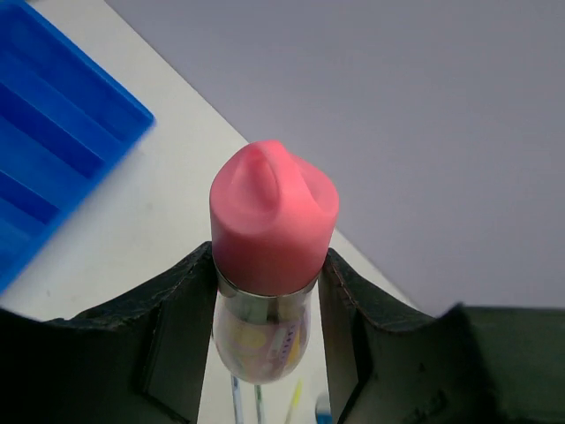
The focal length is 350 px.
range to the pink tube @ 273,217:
98 mm
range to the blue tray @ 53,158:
430 mm
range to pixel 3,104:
385 mm
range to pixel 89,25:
539 mm
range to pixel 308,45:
541 mm
